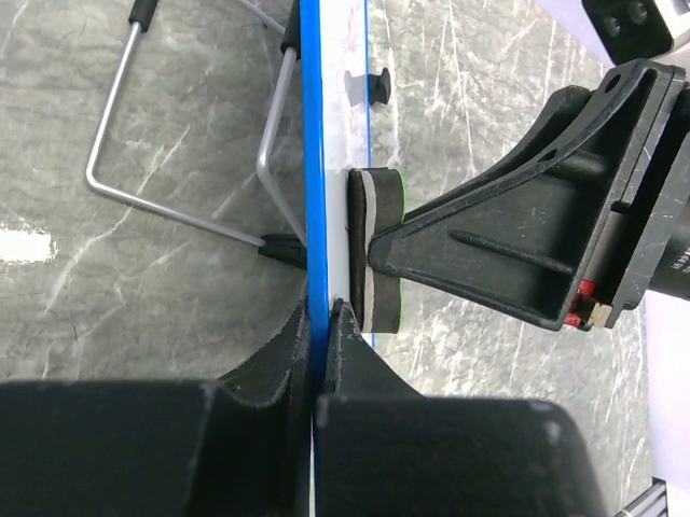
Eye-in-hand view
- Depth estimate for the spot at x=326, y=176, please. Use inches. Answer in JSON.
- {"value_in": 5.1}
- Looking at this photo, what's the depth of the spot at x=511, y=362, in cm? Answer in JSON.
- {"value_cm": 46.8}
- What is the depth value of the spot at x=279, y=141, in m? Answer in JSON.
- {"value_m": 0.298}
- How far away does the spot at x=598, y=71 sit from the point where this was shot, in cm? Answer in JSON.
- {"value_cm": 66.8}
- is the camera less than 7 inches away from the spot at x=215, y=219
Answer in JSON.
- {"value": false}
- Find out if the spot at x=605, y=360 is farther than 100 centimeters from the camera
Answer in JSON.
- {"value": false}
